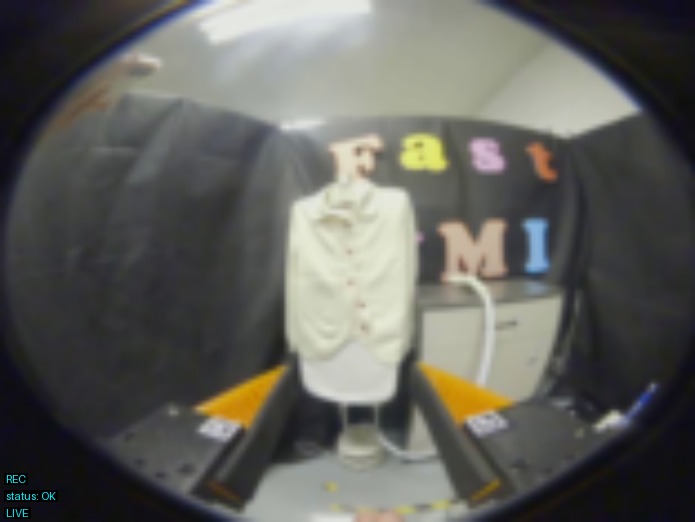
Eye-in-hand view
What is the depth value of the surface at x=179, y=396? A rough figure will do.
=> about 509 millimeters
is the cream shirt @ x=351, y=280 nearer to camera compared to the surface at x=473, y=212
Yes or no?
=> yes
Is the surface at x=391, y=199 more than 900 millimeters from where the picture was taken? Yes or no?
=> no
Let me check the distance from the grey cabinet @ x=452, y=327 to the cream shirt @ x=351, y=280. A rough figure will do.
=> about 358 millimeters
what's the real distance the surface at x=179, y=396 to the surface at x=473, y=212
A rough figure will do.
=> about 1501 millimeters
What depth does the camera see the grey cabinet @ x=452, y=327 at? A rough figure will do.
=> about 649 millimeters
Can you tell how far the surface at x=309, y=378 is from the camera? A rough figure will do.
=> about 747 millimeters
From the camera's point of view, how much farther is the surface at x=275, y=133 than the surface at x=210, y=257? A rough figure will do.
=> about 340 millimeters
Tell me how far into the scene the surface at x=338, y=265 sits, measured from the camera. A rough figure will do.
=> about 750 millimeters
